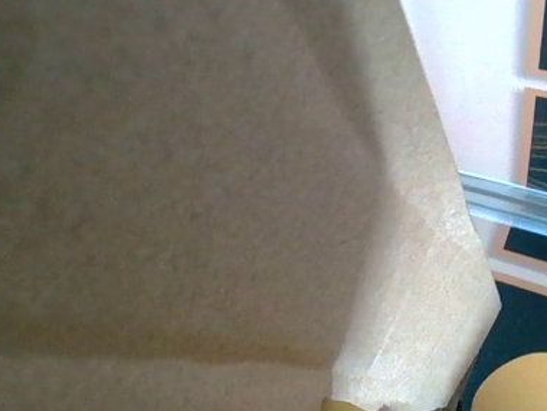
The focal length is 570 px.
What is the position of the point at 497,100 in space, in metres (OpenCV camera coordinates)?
(0.228, -0.107, 0.570)

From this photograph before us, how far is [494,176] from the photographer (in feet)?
2.386

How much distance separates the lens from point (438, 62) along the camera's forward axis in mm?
553

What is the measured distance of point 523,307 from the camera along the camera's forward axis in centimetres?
70.0

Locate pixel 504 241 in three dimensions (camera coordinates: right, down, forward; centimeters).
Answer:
(30.6, 4.8, 73.8)

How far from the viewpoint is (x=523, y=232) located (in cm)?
73.4

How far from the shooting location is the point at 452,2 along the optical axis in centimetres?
46.8

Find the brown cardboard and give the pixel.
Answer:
[133, 160]

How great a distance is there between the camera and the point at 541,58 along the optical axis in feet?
1.594

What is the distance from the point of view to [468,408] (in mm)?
678

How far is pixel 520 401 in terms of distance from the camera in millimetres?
661
